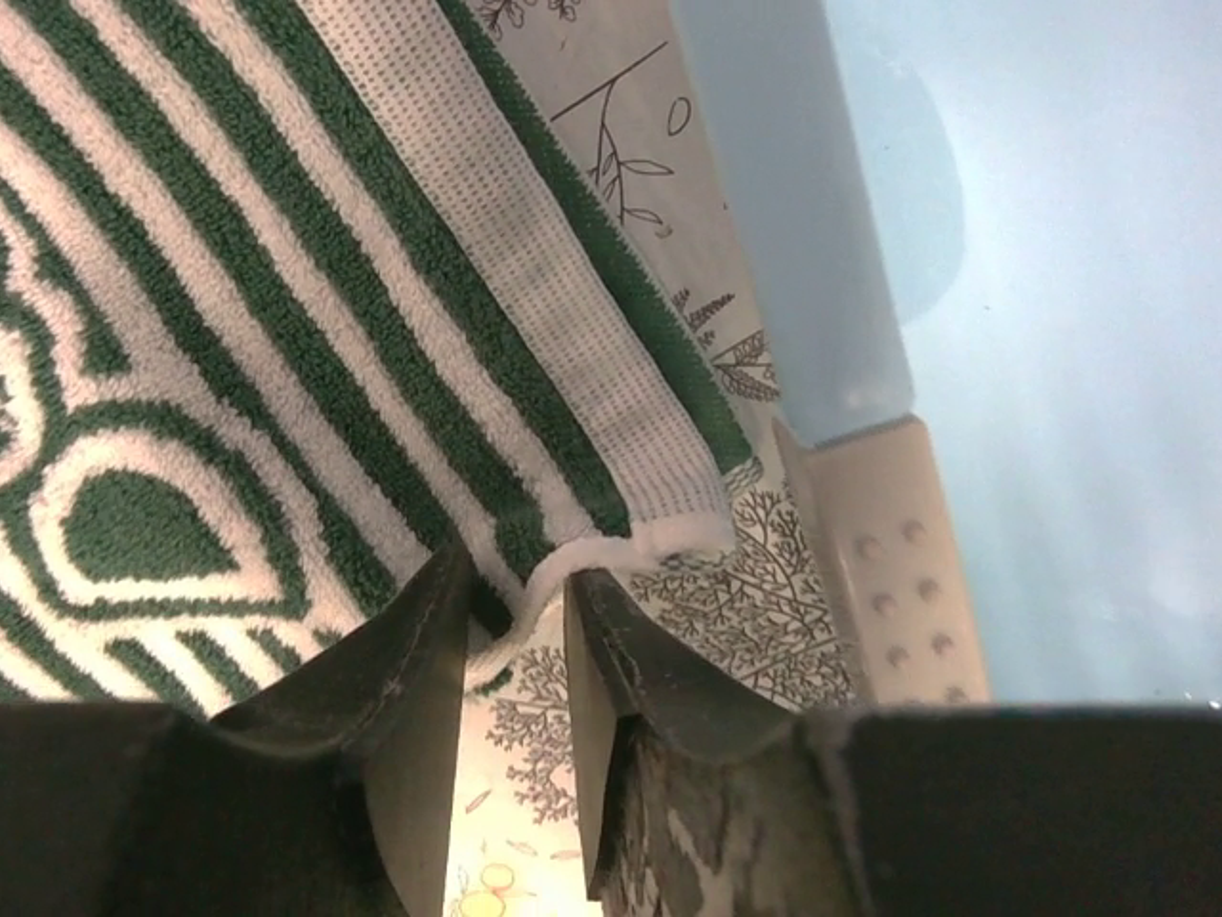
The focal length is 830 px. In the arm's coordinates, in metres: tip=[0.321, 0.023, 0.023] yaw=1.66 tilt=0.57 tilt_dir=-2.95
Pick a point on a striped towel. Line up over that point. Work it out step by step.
Striped towel: pixel (188, 319)
Going straight down, the gripper lands at: (518, 545)
Error right in the image ~ -0.058 m
Error up in the image ~ 0.042 m
Image right, in the arm's axes = (cos(yaw), sin(yaw)) = (cos(1.66), sin(1.66)) = (-0.089, 0.996)
Image up, in the arm's axes = (-sin(yaw), cos(yaw)) = (-0.996, -0.089)
Move = error right * image right + error up * image up = -0.058 * (-0.089, 0.996) + 0.042 * (-0.996, -0.089) = (-0.037, -0.062) m
Goal = tip + move = (0.321, 0.023) + (-0.037, -0.062) = (0.284, -0.039) m
Distance to move = sqrt((-0.037)**2 + (-0.062)**2) = 0.072 m
Lined up to begin with (within 0.02 m)? 0.072 >= 0.02, so no
